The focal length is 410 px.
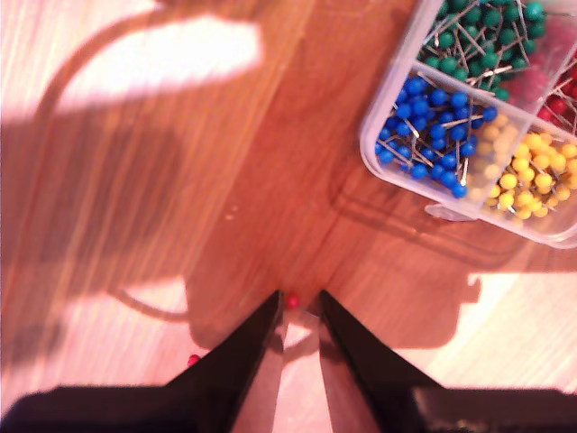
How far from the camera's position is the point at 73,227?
12.2 centimetres

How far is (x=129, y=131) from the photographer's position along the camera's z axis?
0.366ft

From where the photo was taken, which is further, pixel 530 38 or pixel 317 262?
pixel 317 262

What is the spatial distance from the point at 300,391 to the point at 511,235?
8.7 cm

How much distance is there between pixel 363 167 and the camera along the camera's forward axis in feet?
0.38

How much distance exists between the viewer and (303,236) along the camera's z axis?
0.12m

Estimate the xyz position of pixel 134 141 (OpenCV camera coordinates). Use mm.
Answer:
(-44, -21, 113)

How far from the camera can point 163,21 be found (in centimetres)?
10.2

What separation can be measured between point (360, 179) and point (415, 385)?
0.191 ft

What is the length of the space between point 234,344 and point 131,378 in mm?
68

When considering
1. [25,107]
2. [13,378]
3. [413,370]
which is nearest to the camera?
[413,370]

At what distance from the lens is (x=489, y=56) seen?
0.318 ft

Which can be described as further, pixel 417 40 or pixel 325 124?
pixel 325 124

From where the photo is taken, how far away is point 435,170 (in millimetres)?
108

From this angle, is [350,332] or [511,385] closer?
[350,332]

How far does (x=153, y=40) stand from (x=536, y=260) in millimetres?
126

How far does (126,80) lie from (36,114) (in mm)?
27

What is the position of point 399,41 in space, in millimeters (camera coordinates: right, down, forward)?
(27, -45, 104)

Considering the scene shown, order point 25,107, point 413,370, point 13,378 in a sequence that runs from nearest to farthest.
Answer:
1. point 413,370
2. point 25,107
3. point 13,378

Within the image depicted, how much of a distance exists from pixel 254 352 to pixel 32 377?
0.325 feet

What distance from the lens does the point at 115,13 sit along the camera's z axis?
0.10 meters

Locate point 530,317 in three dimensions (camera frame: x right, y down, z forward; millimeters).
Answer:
(77, 32, 134)

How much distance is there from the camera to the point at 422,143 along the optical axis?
0.360 feet
